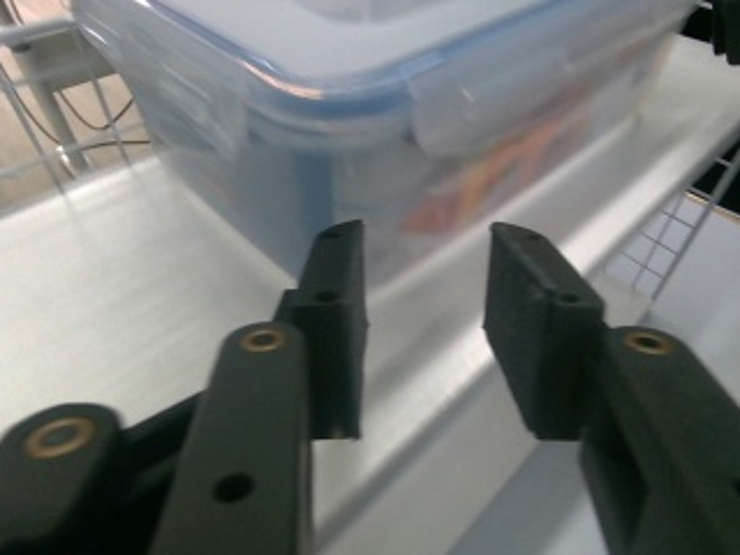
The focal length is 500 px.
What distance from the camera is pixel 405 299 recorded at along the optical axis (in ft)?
0.49

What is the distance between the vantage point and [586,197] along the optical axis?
0.582 ft

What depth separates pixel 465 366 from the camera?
0.13 m

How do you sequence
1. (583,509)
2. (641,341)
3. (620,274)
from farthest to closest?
1. (620,274)
2. (583,509)
3. (641,341)

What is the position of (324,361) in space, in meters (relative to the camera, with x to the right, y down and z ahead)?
(-0.007, 0.014, 0.082)

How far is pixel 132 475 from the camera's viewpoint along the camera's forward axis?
0.06 m

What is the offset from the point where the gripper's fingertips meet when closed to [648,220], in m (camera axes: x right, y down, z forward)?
(0.091, -0.016, 0.069)

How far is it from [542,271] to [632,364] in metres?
0.03

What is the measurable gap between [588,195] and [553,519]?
210 mm

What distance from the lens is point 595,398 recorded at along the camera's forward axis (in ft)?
0.25

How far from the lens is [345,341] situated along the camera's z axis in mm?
81

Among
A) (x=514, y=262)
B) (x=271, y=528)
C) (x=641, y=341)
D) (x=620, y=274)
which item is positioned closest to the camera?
(x=271, y=528)

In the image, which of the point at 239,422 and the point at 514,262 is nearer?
the point at 239,422

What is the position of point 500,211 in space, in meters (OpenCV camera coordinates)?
(0.046, -0.023, 0.174)

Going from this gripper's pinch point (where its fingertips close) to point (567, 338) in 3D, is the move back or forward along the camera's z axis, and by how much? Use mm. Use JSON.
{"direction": "back", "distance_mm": 26}

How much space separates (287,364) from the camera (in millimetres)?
68

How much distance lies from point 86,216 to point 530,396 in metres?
0.17

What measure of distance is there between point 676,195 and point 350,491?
16.6 cm

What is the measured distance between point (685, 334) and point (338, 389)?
1.286 feet

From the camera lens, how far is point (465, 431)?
31.4cm

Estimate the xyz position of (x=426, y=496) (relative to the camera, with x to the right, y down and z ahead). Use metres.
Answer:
(0.033, 0.126, 0.287)

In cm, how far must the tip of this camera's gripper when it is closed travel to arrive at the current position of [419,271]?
4.9

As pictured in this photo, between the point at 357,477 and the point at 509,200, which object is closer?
the point at 357,477

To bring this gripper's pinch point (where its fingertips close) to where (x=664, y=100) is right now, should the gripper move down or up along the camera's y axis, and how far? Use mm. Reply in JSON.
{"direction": "up", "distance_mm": 78}

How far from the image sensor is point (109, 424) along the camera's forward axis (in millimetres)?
61

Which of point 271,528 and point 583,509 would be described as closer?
point 271,528

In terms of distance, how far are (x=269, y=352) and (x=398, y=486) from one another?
0.817 ft
